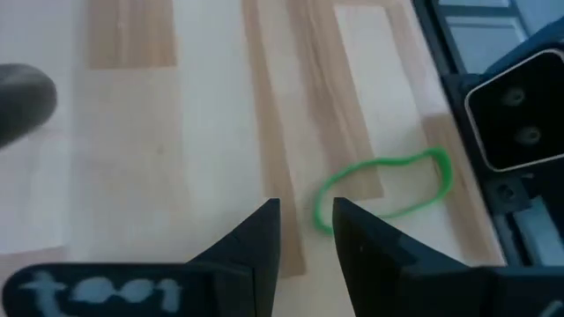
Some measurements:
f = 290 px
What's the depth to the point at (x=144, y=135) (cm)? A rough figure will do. 12 centimetres
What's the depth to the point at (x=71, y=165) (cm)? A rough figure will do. 11 centimetres
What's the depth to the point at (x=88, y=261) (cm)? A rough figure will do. 10 centimetres
